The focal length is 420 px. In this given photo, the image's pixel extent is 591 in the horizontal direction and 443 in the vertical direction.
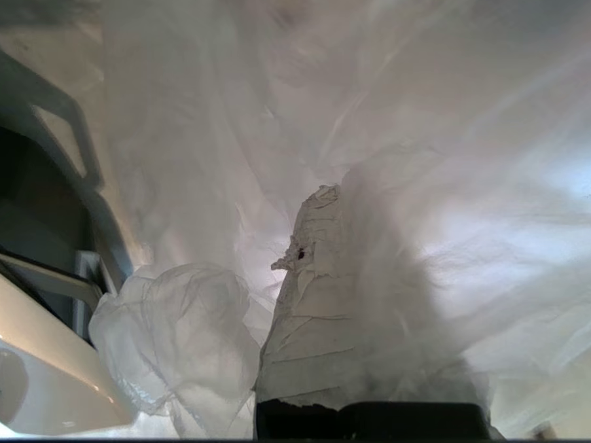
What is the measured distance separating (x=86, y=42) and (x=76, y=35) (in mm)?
11

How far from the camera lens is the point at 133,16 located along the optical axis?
46.0 centimetres

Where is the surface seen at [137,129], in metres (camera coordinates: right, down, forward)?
(-0.205, -0.120, 0.557)

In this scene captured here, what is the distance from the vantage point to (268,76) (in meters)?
0.524

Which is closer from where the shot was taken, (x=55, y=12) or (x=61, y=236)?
(x=55, y=12)

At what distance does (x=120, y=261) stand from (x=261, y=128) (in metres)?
0.365

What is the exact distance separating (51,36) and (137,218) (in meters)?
0.292

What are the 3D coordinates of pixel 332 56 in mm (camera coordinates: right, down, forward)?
(45, -199, 512)

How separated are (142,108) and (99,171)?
0.422 ft

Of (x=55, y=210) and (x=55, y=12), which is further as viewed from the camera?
(x=55, y=210)

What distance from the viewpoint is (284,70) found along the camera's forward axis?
20.49 inches

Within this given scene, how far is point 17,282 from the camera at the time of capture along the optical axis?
1.358 feet

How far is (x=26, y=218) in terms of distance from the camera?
0.433 m

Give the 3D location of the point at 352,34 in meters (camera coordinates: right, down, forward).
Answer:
(0.066, -0.218, 0.492)

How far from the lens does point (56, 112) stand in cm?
52.3

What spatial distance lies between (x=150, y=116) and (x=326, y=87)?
22.6cm

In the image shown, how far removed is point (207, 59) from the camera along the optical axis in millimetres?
496

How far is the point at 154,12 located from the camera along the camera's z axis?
0.463m

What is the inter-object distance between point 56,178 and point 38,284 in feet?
0.517

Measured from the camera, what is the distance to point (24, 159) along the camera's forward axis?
1.551 feet
